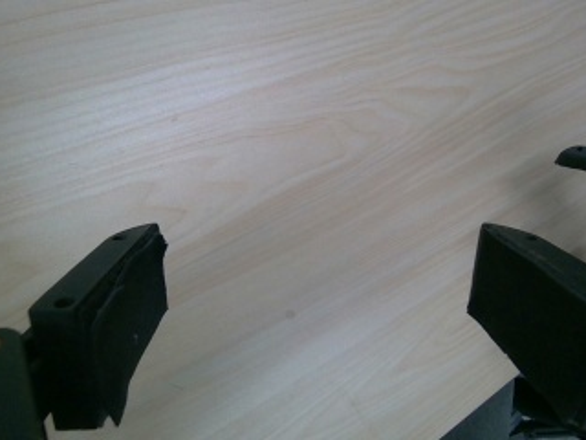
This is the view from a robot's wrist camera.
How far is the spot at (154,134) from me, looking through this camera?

22.0cm

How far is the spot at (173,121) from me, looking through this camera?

22.4cm

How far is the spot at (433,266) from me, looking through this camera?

30.7cm

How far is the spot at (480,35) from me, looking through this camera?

32.2cm

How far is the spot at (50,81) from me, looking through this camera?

19.7cm

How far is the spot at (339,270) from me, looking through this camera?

27.2cm

